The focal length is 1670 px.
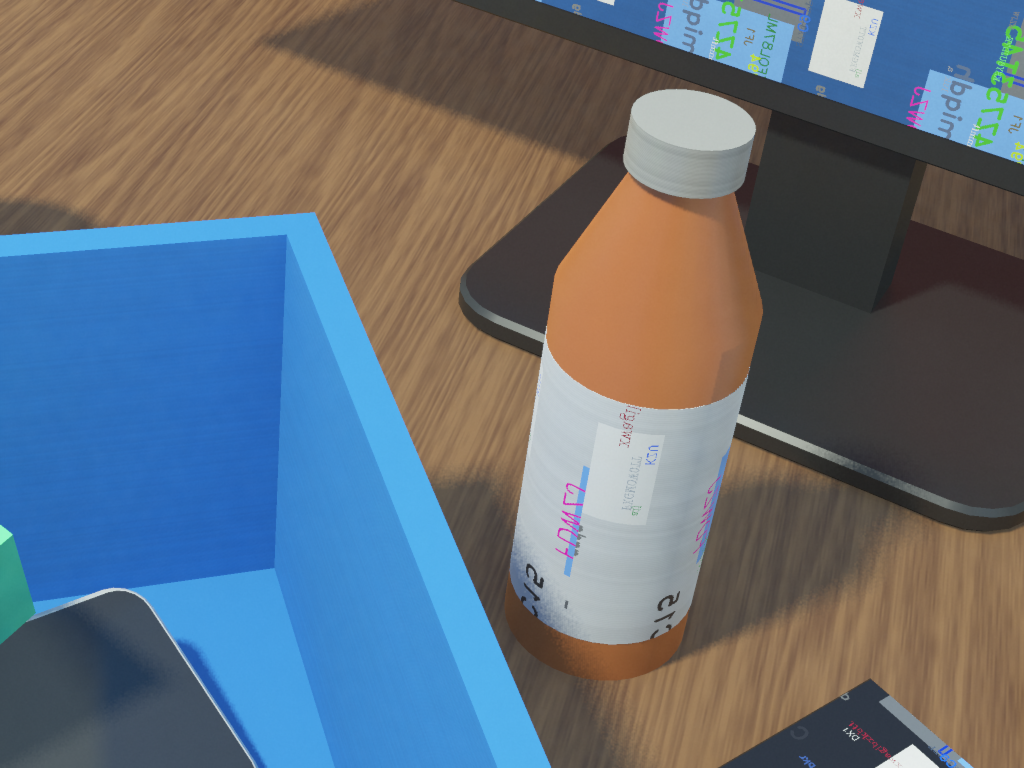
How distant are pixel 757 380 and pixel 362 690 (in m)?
0.237

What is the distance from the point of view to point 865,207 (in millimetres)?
607

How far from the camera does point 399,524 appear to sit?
345 mm

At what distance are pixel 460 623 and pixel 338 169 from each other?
1.290 ft

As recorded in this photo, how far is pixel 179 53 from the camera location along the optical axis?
752mm

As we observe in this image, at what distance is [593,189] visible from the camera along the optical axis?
2.223ft

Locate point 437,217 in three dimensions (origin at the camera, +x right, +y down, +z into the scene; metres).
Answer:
(-0.030, -0.066, 0.666)

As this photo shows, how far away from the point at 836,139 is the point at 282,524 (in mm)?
255

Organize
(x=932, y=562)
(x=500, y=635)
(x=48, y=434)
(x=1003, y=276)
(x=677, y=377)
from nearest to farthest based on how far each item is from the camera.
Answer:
(x=677, y=377) → (x=48, y=434) → (x=500, y=635) → (x=932, y=562) → (x=1003, y=276)

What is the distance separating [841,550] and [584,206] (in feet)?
0.645

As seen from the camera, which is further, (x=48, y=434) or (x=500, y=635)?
(x=500, y=635)

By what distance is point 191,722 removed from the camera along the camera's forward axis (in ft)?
1.388

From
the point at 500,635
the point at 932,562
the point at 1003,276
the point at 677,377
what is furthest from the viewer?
the point at 1003,276

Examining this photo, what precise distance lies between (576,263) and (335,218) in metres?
0.255

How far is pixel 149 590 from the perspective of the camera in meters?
0.482

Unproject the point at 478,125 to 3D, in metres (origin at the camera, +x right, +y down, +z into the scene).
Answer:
(-0.015, -0.113, 0.730)

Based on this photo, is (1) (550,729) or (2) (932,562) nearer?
(1) (550,729)

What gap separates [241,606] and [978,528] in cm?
24.0

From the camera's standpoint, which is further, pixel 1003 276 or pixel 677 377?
pixel 1003 276

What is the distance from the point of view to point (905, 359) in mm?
606

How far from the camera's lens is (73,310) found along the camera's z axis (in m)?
0.418

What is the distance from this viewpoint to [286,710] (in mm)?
452

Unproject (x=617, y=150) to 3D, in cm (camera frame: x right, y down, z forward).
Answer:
(4.5, -9.9, 70.6)
